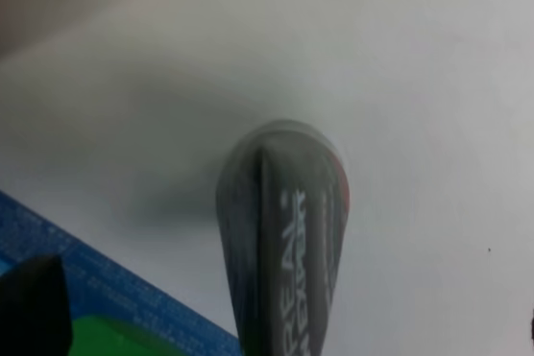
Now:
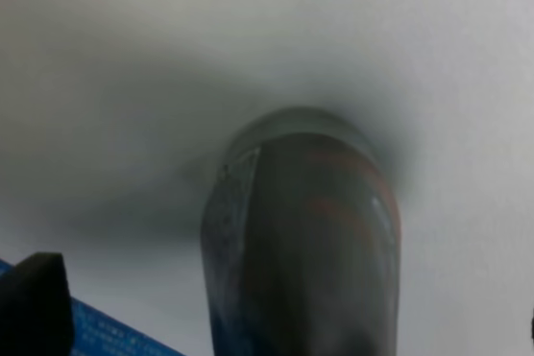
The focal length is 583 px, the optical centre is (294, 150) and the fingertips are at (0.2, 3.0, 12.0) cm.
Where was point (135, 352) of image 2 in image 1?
[161, 304]
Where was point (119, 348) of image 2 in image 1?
[150, 299]
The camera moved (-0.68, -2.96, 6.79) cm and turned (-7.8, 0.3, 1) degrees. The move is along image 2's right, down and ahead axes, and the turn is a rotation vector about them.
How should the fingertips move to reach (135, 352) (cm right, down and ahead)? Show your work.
In image 1: (161, 304)
Lens distortion: small
Without the rotation = (161, 304) rotated by (7.8, -0.3, -1) degrees = (163, 224)
Shift in y = 224 - 352 = -128 px
Pixels from centre = 224 - 150 = 74 px
Depth = (focal length × move down - pixels from centre × move ahead) / shift = (583 × (-2.96) - 74 × 6.79) / (-128) = (-1725.68 - 502.46) / (-128) = -2228.14 / (-128) = 17.4 cm
Right of the camera = (x - centre x) × depth / focal length = (135 - 294) × 17.4 / 583 = -4.7 cm
Down from the camera = (y - centre y) × depth / focal length = (352 - 150) × 17.4 / 583 = 6.0 cm
Offset = (right, down, depth) - fingertips = (-4.7, 6.0, 17.4) - (0.2, 3.0, 12.0) = (-4.9, 3.0, 5.4) cm
Is that point where the fingertips would close? no
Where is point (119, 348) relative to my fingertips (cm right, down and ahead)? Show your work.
In image 1: (150, 299)
Lens distortion: small
Without the rotation = (150, 299) rotated by (7.8, -0.3, -1) degrees = (152, 219)
Shift in y = 219 - 348 = -129 px
Pixels from centre = 219 - 150 = 69 px
Depth = (focal length × move down - pixels from centre × move ahead) / shift = (583 × (-2.96) - 69 × 6.79) / (-129) = (-1725.68 - 468.51) / (-129) = -2194.19 / (-129) = 17.0 cm
Right of the camera = (x - centre x) × depth / focal length = (119 - 294) × 17.0 / 583 = -5.1 cm
Down from the camera = (y - centre y) × depth / focal length = (348 - 150) × 17.0 / 583 = 5.8 cm
Offset = (right, down, depth) - fingertips = (-5.1, 5.8, 17.0) - (0.2, 3.0, 12.0) = (-5.3, 2.8, 5.0) cm
Is that point where the fingertips would close? no
